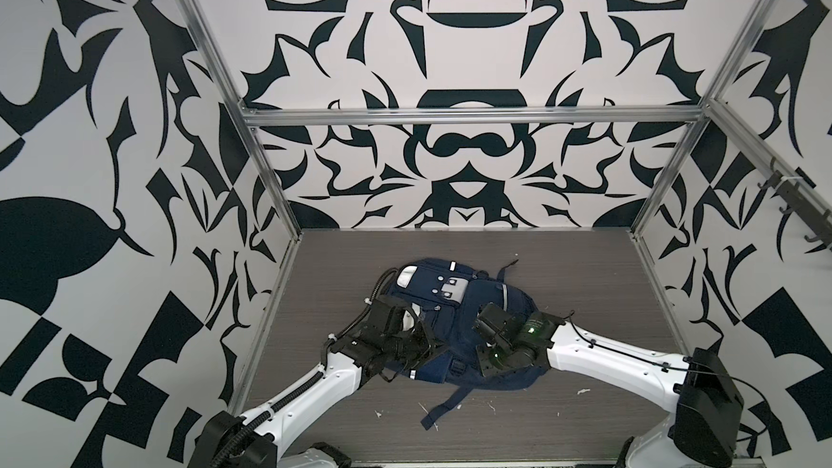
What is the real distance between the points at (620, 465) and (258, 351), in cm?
92.7
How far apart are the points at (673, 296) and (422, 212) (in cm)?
83.7
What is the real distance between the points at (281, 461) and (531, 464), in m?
0.517
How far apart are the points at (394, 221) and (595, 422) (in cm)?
86.1
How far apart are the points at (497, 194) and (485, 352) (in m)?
0.612
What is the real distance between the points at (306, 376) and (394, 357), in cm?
19.8
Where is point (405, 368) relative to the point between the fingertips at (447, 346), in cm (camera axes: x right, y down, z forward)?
-9.1, 3.5, -5.4
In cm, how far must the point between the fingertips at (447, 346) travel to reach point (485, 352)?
11.5
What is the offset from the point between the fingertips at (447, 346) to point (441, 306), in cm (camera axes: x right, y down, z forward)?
-1.7, -8.0, 9.4
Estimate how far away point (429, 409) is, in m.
0.857
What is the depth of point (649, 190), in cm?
116.9
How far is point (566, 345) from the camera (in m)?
0.542
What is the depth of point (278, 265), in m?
1.208
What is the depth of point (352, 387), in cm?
58.0
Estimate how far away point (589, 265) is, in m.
1.143
